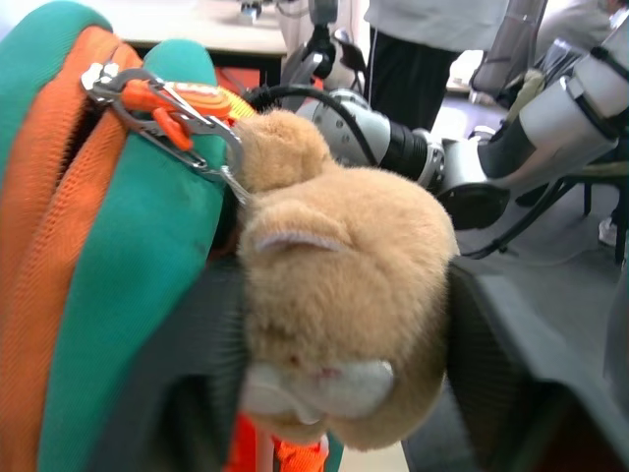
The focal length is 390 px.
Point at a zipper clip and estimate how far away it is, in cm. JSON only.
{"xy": [184, 110], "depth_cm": 9.1}
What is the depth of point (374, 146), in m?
0.315
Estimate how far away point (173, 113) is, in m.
0.091
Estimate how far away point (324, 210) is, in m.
0.087
